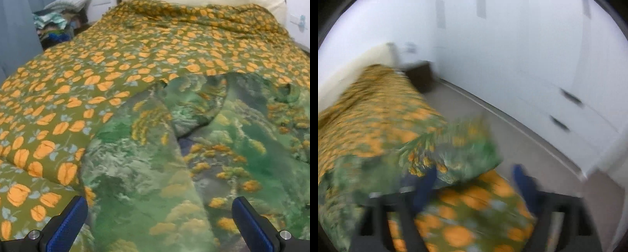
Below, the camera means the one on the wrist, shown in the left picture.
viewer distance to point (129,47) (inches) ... 27
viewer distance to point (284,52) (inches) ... 31
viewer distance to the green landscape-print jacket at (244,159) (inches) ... 9
